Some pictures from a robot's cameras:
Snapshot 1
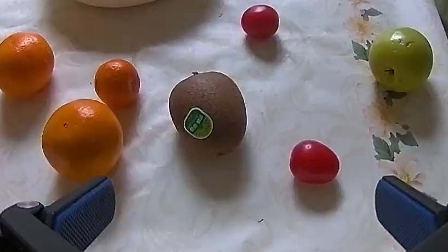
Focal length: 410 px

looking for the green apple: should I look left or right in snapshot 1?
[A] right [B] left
[A] right

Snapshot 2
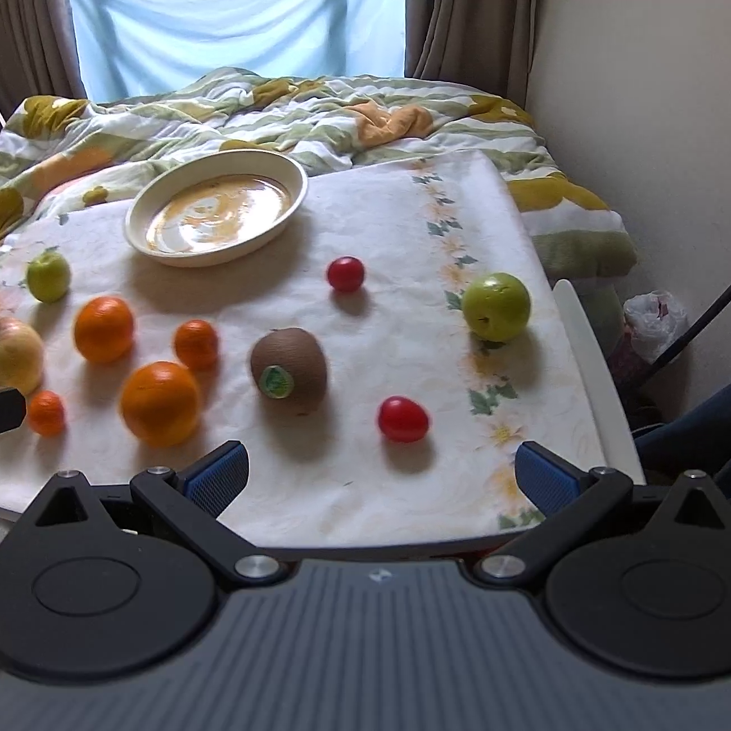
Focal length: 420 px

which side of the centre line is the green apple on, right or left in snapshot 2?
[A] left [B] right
[B] right

